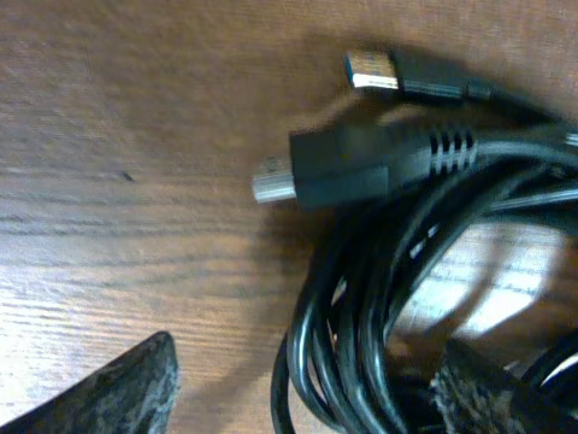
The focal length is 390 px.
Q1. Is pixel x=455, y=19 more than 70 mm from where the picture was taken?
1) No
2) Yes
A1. 2

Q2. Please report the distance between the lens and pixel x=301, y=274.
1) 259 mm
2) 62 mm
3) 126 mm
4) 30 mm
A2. 3

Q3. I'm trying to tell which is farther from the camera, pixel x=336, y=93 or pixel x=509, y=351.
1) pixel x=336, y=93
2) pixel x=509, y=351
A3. 2

